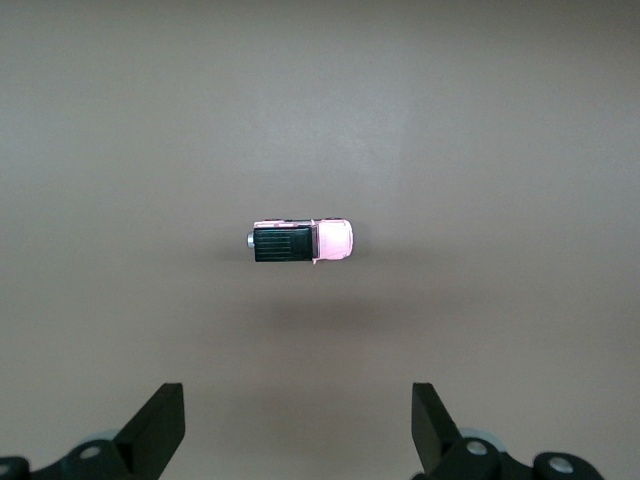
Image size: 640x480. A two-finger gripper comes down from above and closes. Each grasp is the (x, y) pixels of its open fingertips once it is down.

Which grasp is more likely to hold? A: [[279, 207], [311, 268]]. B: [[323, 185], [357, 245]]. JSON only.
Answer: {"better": "A", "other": "off_balance"}

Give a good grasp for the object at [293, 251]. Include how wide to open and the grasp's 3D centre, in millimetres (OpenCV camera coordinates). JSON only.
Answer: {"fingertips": [[301, 208], [302, 265]], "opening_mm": 64, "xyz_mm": [-24, -8, 433]}

